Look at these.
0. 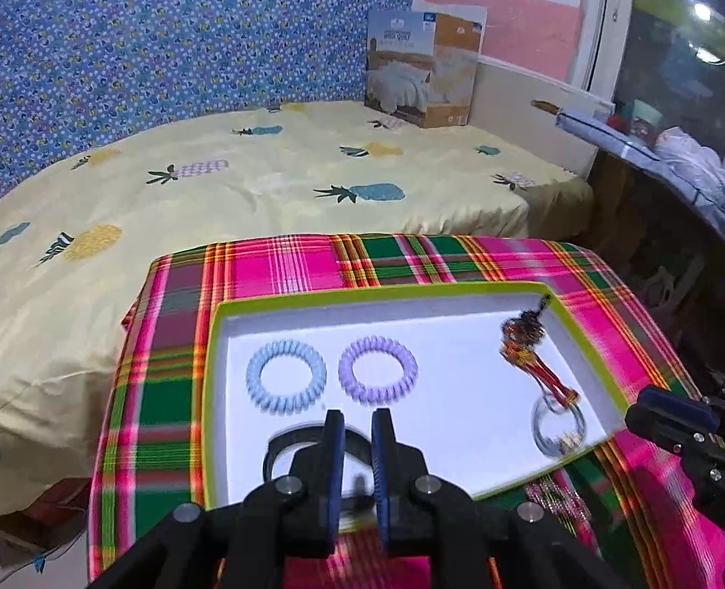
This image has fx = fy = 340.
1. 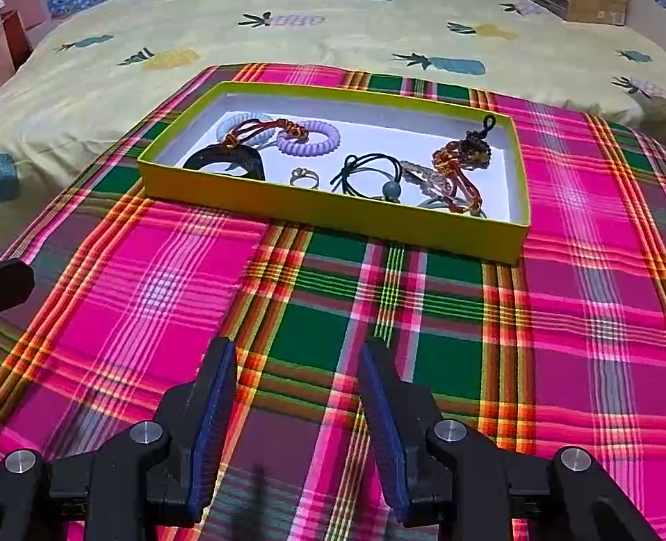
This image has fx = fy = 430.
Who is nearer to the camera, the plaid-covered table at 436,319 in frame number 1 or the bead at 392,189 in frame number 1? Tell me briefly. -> I'd say the plaid-covered table.
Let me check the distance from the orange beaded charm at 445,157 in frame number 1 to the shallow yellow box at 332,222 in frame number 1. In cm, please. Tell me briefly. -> Straight line: 11.9 centimetres.
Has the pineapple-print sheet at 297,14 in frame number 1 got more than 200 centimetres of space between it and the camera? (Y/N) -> N
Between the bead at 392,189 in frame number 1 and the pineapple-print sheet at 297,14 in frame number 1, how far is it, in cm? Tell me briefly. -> They're about 83.4 centimetres apart.
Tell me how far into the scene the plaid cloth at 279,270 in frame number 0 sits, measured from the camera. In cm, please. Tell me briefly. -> It's 29.2 centimetres away.
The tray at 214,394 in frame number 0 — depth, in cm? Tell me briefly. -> About 17.3 centimetres.
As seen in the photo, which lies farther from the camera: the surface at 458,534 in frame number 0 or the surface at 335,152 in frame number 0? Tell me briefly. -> That would be the surface at 335,152 in frame number 0.
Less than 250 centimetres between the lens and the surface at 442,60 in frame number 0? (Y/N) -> Y
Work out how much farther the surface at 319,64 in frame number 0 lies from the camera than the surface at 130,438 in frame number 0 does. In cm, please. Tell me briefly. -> Looks like 100.8 centimetres.
